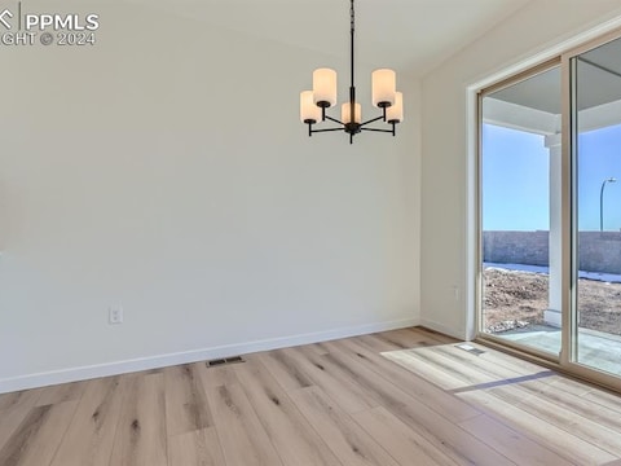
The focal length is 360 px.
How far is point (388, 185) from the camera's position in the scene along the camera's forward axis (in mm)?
3768

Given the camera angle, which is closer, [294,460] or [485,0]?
[294,460]

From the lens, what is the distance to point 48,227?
108 inches

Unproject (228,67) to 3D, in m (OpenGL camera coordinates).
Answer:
(-0.68, 1.41, -3.16)

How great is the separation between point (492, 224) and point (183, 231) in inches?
109

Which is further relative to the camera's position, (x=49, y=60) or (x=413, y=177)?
(x=413, y=177)

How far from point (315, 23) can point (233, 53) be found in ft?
2.43

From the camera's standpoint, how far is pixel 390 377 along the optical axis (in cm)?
256

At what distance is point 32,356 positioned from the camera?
271cm

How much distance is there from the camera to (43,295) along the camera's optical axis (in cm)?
274

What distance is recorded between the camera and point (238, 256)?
3.19m

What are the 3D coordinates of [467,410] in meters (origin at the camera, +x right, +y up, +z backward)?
(0.93, -1.05, -2.02)

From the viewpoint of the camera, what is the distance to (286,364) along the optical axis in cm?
290

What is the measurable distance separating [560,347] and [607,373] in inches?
14.0

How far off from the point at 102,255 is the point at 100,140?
2.78 feet

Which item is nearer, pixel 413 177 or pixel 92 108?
pixel 92 108

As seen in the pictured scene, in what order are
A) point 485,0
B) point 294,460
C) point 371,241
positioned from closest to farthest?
point 294,460
point 485,0
point 371,241

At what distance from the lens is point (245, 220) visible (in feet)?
10.5

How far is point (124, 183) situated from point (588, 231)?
3.45 m

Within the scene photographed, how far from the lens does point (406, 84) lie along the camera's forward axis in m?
3.85

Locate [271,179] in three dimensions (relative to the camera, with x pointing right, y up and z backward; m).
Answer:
(-0.34, 0.48, -3.29)

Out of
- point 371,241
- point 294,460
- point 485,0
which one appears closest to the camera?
point 294,460

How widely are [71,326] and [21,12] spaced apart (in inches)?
86.7
